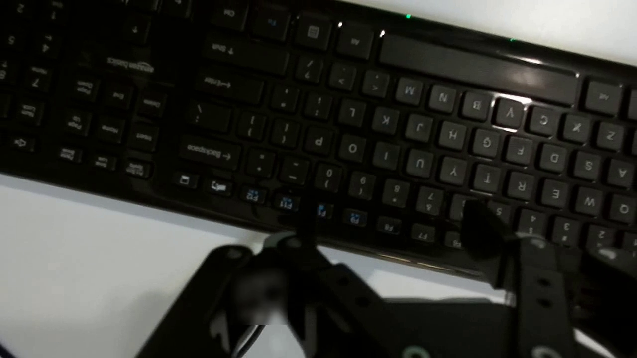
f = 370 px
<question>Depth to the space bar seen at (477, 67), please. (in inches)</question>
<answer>~8 inches</answer>
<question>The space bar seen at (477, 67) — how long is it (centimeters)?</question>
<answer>~11 centimeters</answer>
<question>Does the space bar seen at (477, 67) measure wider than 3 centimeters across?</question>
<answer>No</answer>
